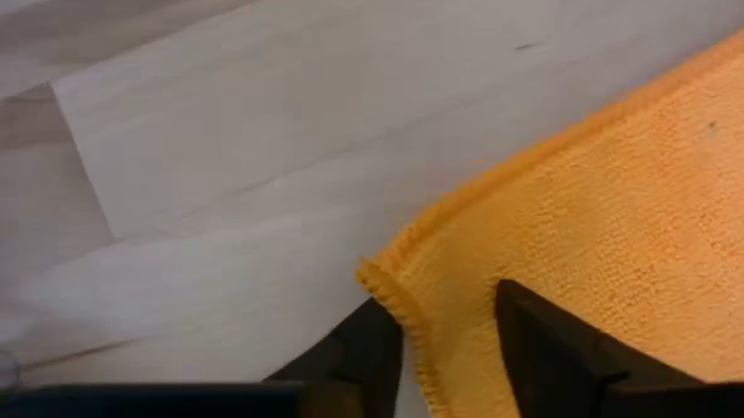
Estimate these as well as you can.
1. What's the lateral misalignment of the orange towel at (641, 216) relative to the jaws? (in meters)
Around 0.052 m to the right.
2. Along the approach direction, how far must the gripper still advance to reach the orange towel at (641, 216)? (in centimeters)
Looks like 0.6 cm.
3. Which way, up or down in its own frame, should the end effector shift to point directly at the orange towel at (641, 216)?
The gripper should go up.
